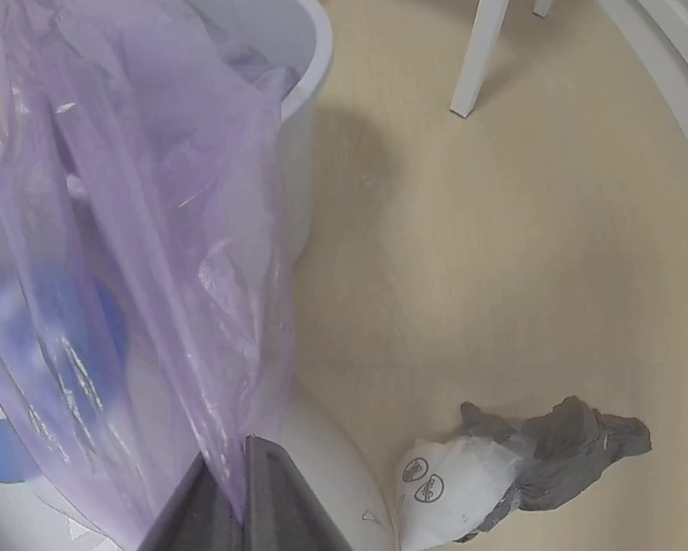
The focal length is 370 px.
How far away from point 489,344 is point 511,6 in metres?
0.652

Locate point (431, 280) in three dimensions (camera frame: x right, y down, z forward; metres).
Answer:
(0.094, 0.005, 0.406)

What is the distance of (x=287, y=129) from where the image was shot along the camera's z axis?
18.3 cm

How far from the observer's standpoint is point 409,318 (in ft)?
1.279

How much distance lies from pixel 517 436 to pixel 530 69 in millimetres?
539

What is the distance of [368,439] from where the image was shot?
0.343 meters

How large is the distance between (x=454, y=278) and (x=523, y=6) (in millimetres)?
610

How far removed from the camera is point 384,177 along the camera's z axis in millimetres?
454

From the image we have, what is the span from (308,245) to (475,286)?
0.612 feet

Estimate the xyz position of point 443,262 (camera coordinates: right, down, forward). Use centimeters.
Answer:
(10.9, -1.3, 41.4)

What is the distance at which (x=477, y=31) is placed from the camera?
381 mm

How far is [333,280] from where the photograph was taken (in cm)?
40.1

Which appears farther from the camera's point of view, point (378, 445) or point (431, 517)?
point (378, 445)

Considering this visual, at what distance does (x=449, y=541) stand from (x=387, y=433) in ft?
0.371

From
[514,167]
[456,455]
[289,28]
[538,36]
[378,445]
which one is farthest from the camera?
[538,36]

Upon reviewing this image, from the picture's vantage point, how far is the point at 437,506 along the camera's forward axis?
0.257 meters

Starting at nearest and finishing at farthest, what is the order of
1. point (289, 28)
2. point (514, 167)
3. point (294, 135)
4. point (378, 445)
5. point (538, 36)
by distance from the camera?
point (294, 135) < point (289, 28) < point (378, 445) < point (514, 167) < point (538, 36)

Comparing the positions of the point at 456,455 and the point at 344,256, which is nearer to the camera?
the point at 456,455

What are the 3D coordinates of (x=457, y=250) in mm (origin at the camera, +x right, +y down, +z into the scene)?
(127, -27, 421)

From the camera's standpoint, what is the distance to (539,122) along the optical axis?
1.636 ft

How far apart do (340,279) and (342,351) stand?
77 mm

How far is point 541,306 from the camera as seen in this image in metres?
0.400

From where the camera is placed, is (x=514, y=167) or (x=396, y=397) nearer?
(x=396, y=397)
